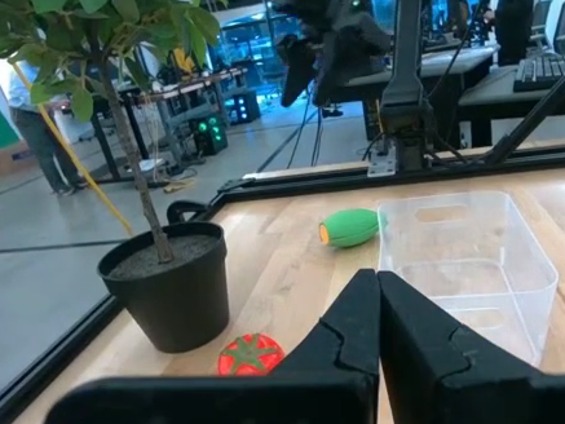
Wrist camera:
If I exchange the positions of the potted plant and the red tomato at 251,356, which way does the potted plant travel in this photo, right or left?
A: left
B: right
B
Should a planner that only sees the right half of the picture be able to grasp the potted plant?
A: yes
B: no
B
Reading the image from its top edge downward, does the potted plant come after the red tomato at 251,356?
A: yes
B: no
B
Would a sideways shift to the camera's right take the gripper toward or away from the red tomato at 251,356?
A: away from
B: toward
A
